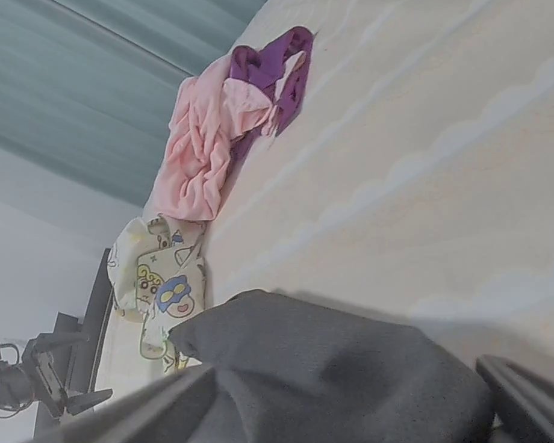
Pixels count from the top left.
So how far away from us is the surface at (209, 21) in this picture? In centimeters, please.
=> 142.1cm.
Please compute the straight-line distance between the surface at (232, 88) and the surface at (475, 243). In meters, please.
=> 0.322m.
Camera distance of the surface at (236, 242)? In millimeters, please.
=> 316mm.
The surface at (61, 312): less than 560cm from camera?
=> Yep.
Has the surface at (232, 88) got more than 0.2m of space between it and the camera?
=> Yep.
